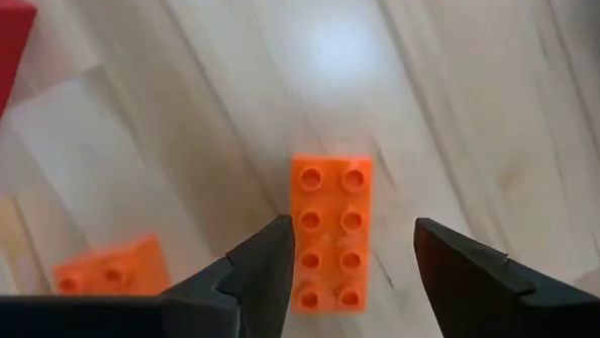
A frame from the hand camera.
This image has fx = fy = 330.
The gap from the gripper tips to the orange eight-stud brick @ (330, 233) is around 0.8 in.
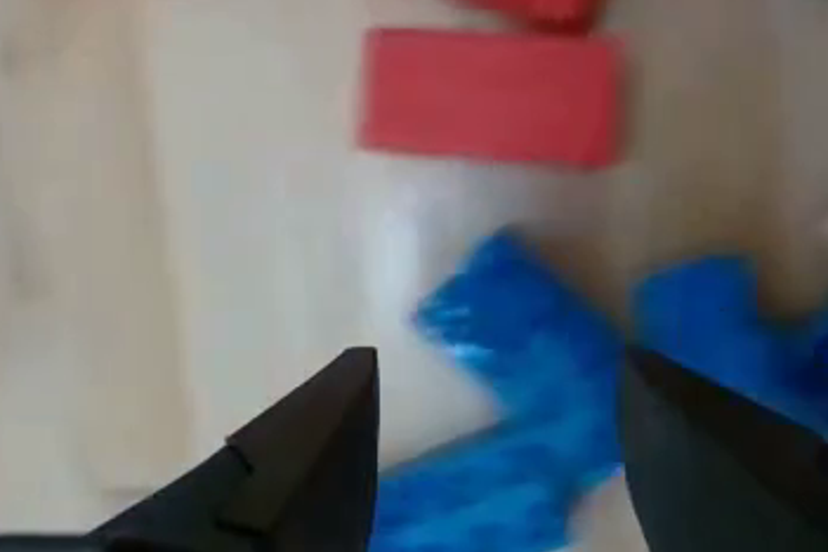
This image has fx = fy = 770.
The gap from the gripper tips to the blue bricks @ (541, 409) is around 3.5 in.
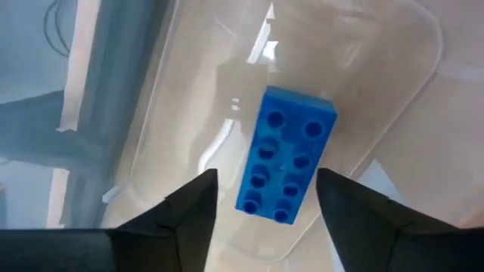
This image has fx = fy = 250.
The gap from the gripper tips to the blue brick @ (285, 154) is around 0.6 in.
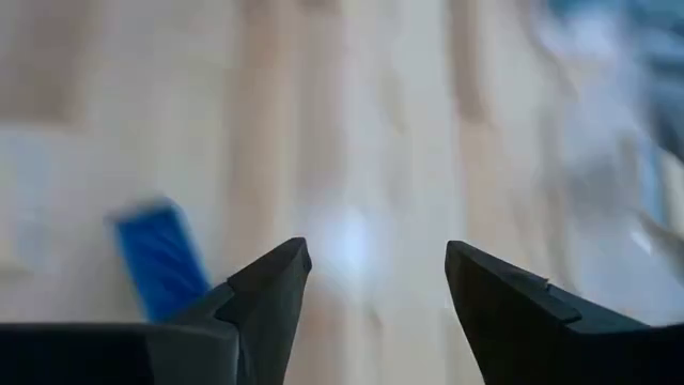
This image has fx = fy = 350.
The gap from the gripper tips to the blue block @ (159, 257) is around 5.5 in.
